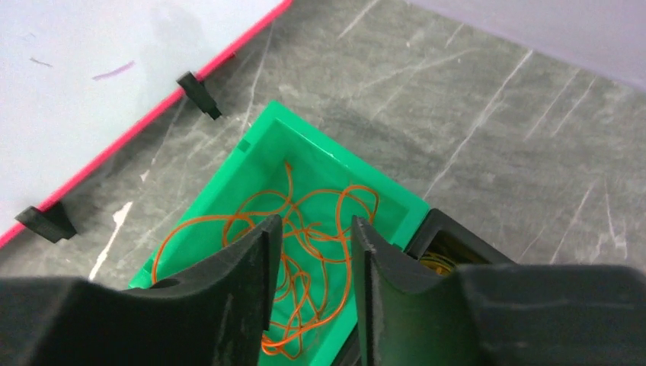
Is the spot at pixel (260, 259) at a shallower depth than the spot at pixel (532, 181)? yes
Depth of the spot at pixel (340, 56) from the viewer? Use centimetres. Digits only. 30.3
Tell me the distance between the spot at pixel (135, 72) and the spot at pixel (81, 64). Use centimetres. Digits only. 3.3
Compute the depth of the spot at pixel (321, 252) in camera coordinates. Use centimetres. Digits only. 26.9
